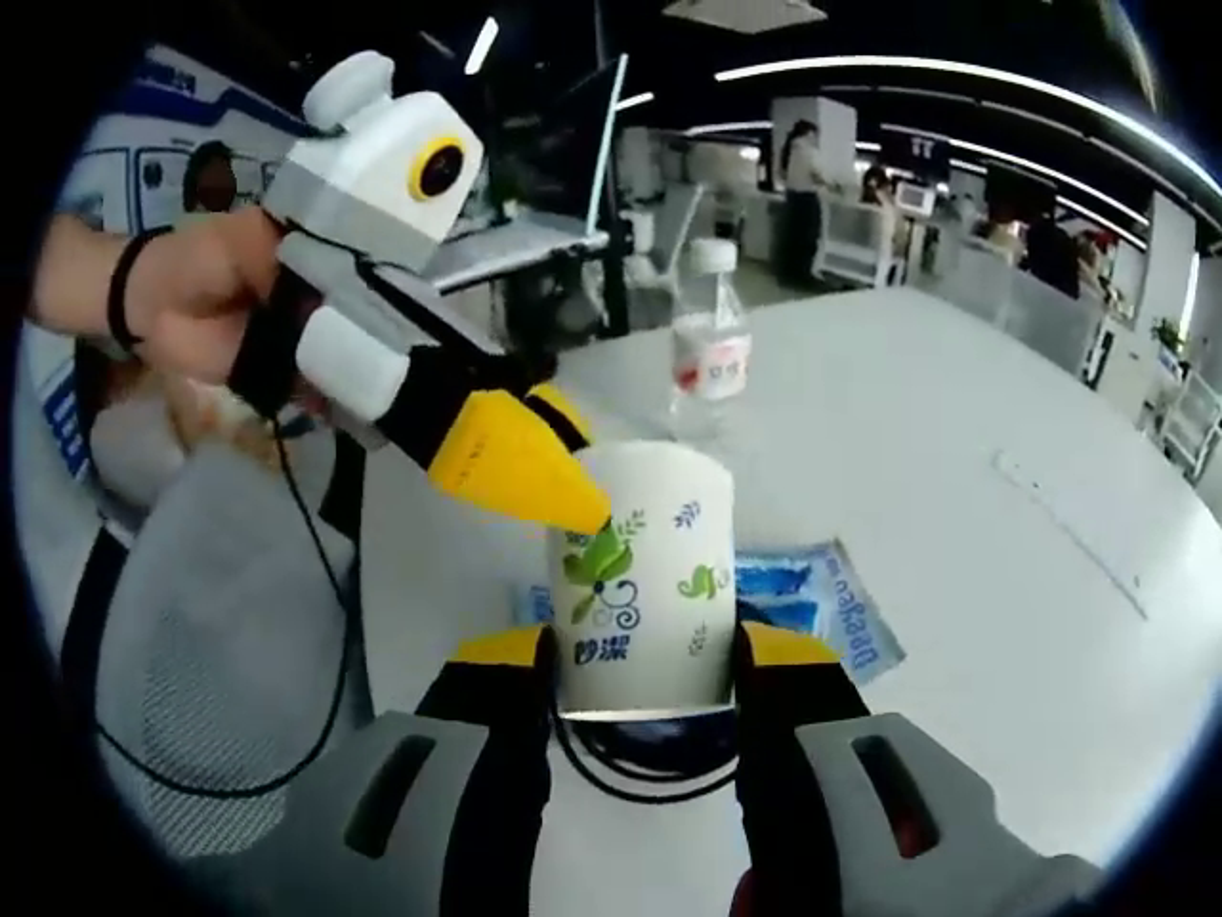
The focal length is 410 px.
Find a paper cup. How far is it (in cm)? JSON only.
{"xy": [642, 591], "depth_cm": 10.0}
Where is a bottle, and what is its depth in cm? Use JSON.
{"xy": [711, 339], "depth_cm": 27.3}
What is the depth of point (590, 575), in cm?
10.4
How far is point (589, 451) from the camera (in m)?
0.123
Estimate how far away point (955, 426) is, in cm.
35.3
